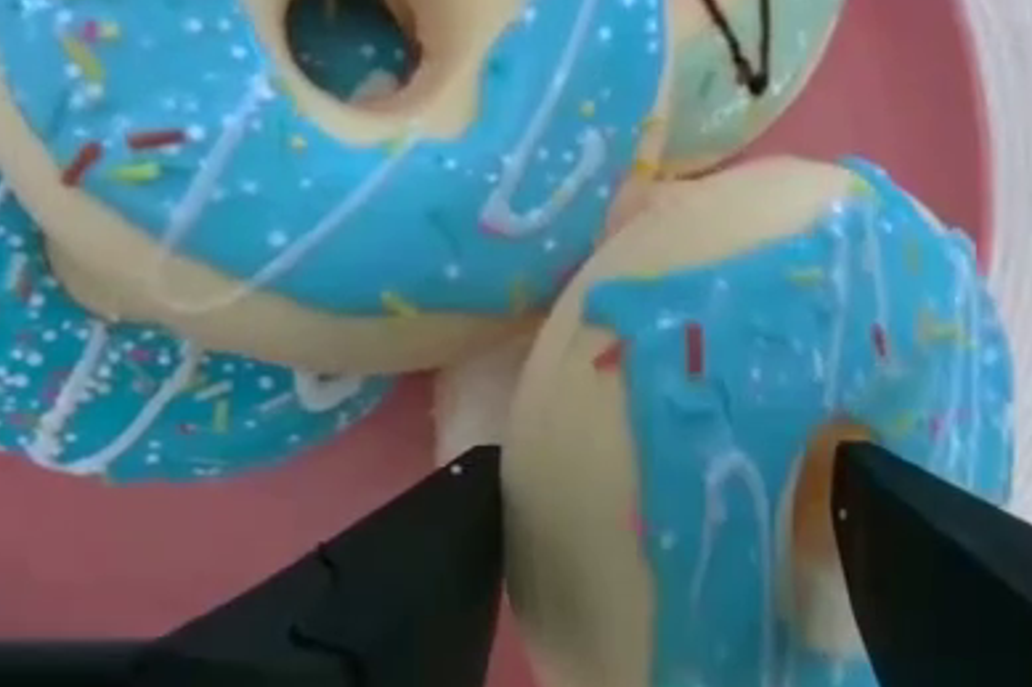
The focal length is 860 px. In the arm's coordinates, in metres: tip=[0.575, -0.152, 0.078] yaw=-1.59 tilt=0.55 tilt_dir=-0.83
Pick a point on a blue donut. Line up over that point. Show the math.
Blue donut: pixel (741, 476)
Going straight down, the gripper lands at: (680, 487)
Offset right in the picture ≈ -0.001 m
Offset up in the picture ≈ 0.004 m
Picture right, in the arm's axes = (cos(yaw), sin(yaw)) = (cos(-1.59), sin(-1.59)) = (-0.019, -1.000)
Picture up, in the arm's axes = (-sin(yaw), cos(yaw)) = (1.000, -0.019)
Move = offset right × picture right + offset up × picture up = -0.001 × (-0.019, -1.000) + 0.004 × (1.000, -0.019) = (0.004, 0.001) m
Goal = tip + move = (0.575, -0.152) + (0.004, 0.001) = (0.579, -0.151) m
Length of the move = √(0.004² + 0.001²) = 0.004 m
Lined up to begin with (within 0.02 m)? 0.004 < 0.02, so yes
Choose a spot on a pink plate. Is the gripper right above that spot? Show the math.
Pink plate: pixel (62, 555)
Going straight down, the gripper lands at: (680, 487)
Offset right in the picture ≈ -0.076 m
Offset up in the picture ≈ -0.012 m
Picture right, in the arm's axes = (cos(yaw), sin(yaw)) = (cos(-1.59), sin(-1.59)) = (-0.019, -1.000)
Picture up, in the arm's axes = (-sin(yaw), cos(yaw)) = (1.000, -0.019)
Move = offset right × picture right + offset up × picture up = -0.076 × (-0.019, -1.000) + (-0.012) × (1.000, -0.019) = (-0.011, 0.076) m
Goal = tip + move = (0.575, -0.152) + (-0.011, 0.076) = (0.564, -0.076) m
Length of the move = √((-0.011)² + 0.076²) = 0.077 m
Lined up (within 0.02 m)? 0.077 ≥ 0.02, so no
